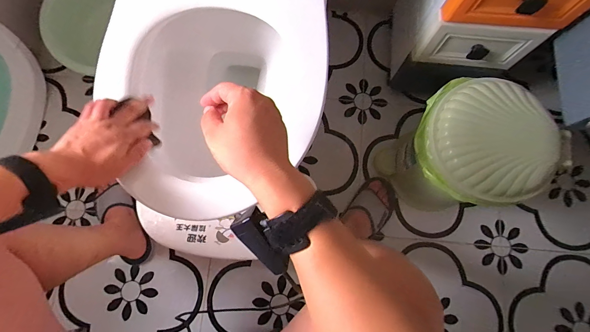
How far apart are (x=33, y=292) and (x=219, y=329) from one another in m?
0.479

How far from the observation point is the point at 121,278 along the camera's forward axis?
2.678 ft

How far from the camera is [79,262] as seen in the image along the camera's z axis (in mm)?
552

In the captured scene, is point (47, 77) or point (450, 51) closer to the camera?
point (450, 51)

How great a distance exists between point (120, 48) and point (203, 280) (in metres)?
0.593

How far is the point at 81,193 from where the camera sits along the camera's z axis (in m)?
0.858

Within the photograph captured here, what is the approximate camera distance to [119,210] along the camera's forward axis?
75.8 cm

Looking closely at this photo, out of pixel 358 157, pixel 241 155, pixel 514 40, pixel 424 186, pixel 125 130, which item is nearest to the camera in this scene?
pixel 241 155

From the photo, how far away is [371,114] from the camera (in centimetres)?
90.9

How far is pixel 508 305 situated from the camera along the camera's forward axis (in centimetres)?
77.4

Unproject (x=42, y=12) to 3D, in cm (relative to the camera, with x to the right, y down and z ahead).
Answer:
(-67.6, -41.1, 80.2)

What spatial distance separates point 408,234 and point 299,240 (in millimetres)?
620

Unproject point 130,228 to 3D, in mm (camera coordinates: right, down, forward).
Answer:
(-407, 155, 740)

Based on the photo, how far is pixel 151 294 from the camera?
0.799m

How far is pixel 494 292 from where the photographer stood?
2.665ft

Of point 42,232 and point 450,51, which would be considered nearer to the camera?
point 42,232

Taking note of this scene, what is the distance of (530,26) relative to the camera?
1.899 ft

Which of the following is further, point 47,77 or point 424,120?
point 47,77

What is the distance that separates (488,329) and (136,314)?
0.889 m

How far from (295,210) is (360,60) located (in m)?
0.801

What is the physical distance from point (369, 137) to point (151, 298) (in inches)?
29.62

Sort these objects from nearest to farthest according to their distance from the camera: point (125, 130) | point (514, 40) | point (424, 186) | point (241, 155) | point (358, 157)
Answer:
point (241, 155), point (125, 130), point (514, 40), point (424, 186), point (358, 157)

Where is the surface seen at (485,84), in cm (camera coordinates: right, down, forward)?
(37.0, -15.9, 58.2)
